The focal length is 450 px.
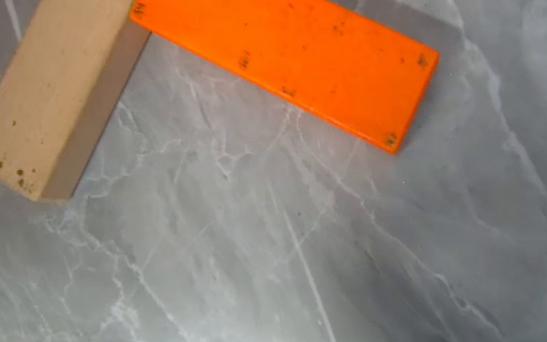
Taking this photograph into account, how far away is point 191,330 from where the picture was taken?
0.481 ft

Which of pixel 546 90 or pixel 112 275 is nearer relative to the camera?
pixel 546 90

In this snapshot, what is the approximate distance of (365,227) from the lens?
13.2 cm

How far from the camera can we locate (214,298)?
0.475 feet

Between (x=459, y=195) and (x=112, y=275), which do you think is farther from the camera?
(x=112, y=275)

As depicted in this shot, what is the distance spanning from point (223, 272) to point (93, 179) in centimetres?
5.2

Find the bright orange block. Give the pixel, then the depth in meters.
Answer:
(283,35), 0.127 meters

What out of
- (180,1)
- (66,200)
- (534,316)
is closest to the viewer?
(534,316)

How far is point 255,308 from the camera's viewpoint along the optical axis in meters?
0.141

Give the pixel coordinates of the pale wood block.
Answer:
(69, 43)

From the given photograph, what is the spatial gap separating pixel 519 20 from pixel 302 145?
0.074 meters

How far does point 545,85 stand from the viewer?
11.7cm

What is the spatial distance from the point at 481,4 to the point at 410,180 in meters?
0.054

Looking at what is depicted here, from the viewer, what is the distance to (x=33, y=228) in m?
0.165

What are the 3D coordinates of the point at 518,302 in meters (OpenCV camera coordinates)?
(0.069, 0.034, 0.117)

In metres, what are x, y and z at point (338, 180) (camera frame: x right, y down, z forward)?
(0.020, 0.002, 0.135)

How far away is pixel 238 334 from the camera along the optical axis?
0.466 ft

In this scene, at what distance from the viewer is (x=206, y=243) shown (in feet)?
0.480

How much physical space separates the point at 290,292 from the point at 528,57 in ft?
0.314
